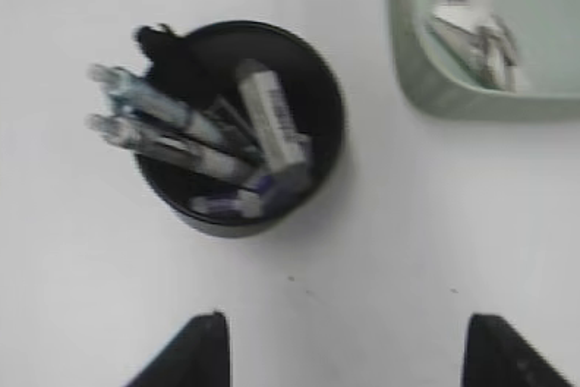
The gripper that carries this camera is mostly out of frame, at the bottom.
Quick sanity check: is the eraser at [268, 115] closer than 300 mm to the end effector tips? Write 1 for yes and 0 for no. 1
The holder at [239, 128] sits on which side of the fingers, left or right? Left
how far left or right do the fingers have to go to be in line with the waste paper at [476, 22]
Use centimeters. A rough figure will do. Right by 8 cm
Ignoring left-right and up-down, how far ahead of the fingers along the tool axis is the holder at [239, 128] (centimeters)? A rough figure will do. 20 cm
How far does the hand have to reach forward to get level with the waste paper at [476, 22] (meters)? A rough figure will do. 0.31 m
